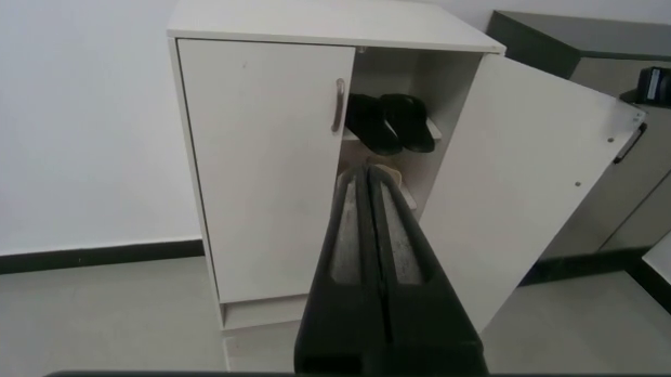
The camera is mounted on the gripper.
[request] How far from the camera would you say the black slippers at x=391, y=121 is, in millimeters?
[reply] Approximately 682mm.
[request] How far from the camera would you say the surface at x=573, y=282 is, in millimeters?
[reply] Approximately 1131mm.
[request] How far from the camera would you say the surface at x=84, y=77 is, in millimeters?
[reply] Approximately 654mm.
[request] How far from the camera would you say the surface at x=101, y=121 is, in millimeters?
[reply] Approximately 711mm.
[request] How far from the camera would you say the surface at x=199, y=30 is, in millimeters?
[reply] Approximately 403mm.
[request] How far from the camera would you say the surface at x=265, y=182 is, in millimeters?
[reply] Approximately 574mm.
